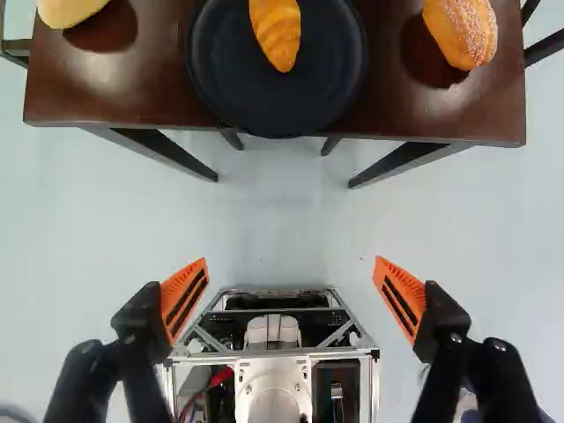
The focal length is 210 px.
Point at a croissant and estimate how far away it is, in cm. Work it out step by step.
Location: (277, 36)
Opposite edges: (255, 36), (300, 36)
Apparent size = 300 - 255 = 45 px
True size ≈ 6.1 cm
Distance = focal length · true size / apparent size = 210 · 6.1 / 45 = 28.5 cm
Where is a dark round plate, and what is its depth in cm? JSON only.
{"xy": [273, 110], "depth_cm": 31.2}
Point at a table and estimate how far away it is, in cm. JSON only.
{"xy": [149, 93], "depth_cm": 30.8}
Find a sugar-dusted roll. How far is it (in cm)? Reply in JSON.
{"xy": [466, 30], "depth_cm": 27.2}
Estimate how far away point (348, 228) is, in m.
1.051
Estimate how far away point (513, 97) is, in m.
0.330
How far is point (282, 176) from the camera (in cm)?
102.6
